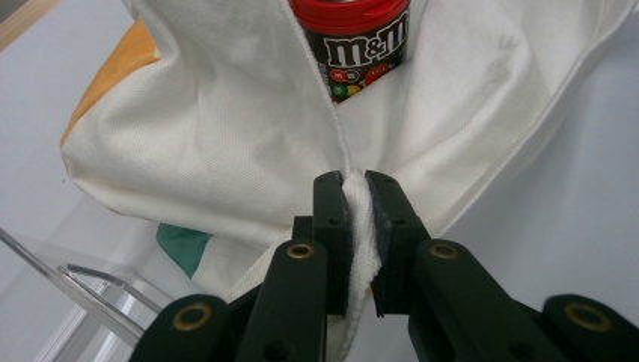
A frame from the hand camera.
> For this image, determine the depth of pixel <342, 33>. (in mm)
It's about 157 millimeters away.
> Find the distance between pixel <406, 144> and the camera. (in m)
Estimated at 0.145 meters.
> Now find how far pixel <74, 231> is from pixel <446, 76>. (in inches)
It's about 9.1 inches.
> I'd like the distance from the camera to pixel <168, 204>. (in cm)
Maybe 12.6 centimeters.
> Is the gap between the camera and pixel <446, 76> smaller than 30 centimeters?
Yep
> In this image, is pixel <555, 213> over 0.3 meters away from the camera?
Nope
